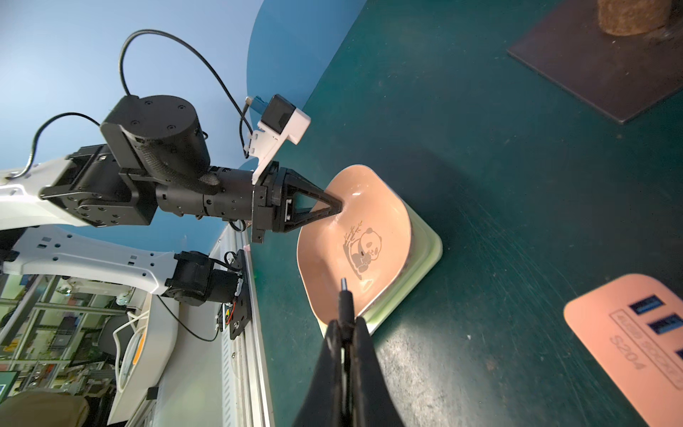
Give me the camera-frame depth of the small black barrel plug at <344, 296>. 9.5 cm.
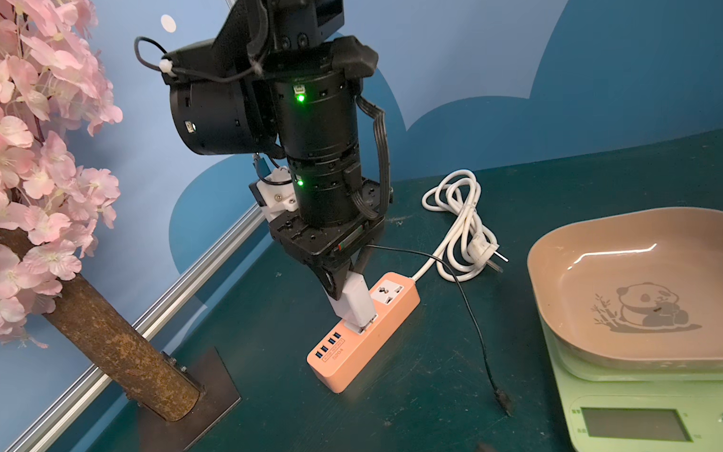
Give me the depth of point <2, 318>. 23.2 cm.
